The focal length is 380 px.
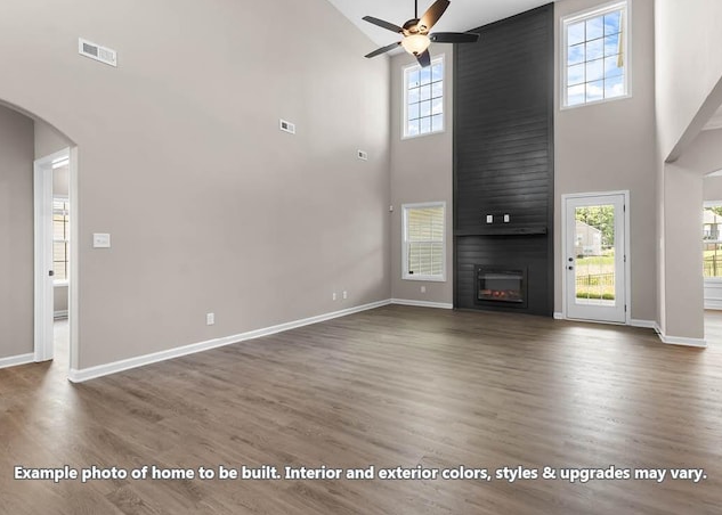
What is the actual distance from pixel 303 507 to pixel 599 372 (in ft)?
10.6

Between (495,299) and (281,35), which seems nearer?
(281,35)

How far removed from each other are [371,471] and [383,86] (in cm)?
774

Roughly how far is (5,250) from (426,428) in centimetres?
451

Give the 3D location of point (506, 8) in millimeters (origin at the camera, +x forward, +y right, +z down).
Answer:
(6682, 2568, -4384)

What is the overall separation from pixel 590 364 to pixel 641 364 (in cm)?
53

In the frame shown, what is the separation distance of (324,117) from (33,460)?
5.69 m

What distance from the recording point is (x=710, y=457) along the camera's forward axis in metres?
2.19

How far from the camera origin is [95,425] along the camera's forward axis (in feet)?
8.60

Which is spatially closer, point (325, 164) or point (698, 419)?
point (698, 419)

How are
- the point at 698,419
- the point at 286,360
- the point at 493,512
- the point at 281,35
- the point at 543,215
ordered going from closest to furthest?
the point at 493,512
the point at 698,419
the point at 286,360
the point at 281,35
the point at 543,215

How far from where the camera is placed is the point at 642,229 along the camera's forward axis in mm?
5820

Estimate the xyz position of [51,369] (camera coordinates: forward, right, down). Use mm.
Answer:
(3839, -3133, 1138)

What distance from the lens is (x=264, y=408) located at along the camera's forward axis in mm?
2896

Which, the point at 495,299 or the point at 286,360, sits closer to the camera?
the point at 286,360

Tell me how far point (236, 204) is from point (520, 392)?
390 cm

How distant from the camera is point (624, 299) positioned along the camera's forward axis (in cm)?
595

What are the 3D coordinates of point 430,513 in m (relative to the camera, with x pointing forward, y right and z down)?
(1.74, 0.32, 1.18)

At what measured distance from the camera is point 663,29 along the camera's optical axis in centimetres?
470

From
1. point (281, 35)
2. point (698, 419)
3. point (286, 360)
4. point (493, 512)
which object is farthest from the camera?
point (281, 35)

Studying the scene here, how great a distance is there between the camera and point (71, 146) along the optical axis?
3.50 meters

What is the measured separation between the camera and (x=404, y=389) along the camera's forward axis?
3.29m

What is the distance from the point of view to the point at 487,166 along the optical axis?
7.22 metres
